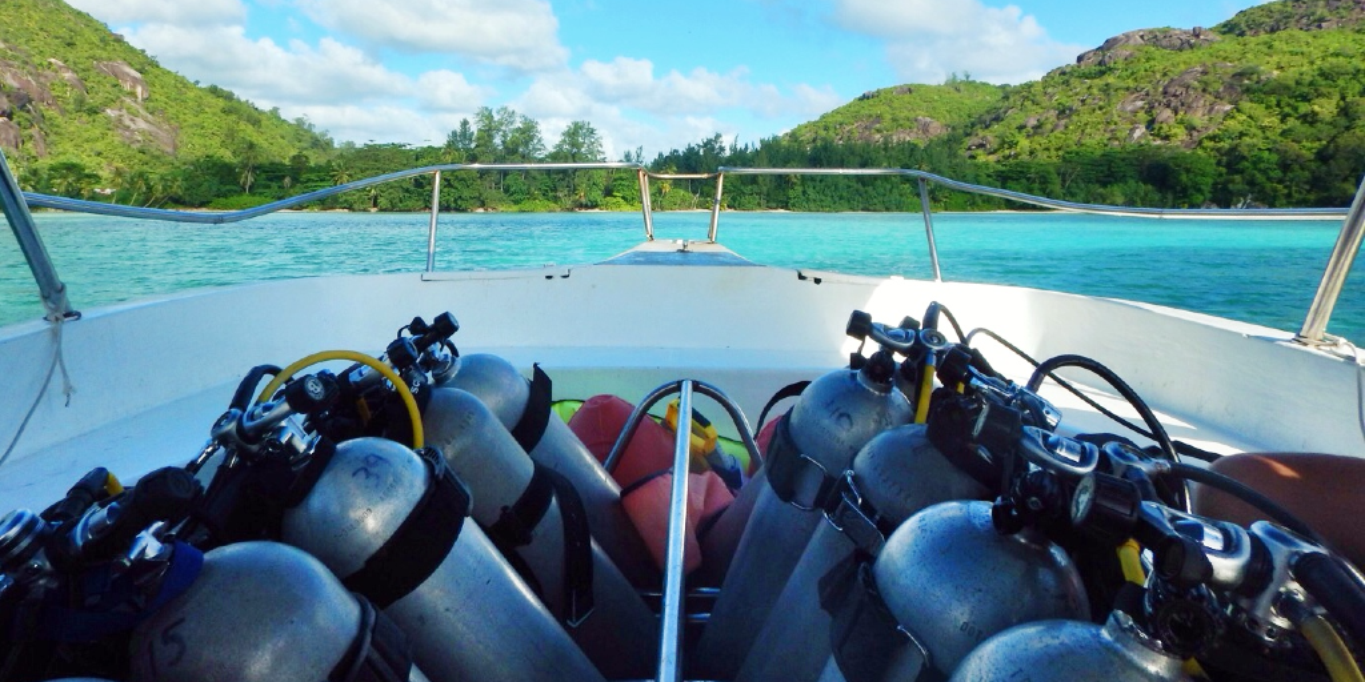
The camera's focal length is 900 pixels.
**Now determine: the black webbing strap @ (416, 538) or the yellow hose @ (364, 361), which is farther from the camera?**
yellow hose

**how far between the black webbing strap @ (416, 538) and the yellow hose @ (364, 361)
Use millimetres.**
306

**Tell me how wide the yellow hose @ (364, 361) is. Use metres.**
0.013

